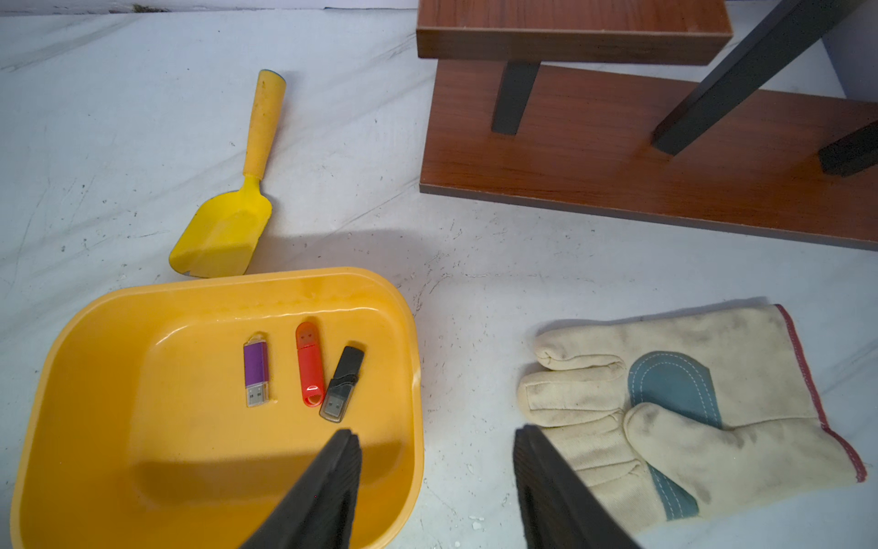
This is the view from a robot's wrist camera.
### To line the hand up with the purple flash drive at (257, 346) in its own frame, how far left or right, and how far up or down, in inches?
6.0 in to the left, 3.3 in down

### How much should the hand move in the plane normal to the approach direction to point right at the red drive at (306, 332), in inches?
4.4 in to the left, 3.0 in down

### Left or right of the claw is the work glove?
right

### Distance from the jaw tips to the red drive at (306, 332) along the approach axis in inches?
6.0 in

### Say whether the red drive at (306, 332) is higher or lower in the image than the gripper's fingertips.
higher

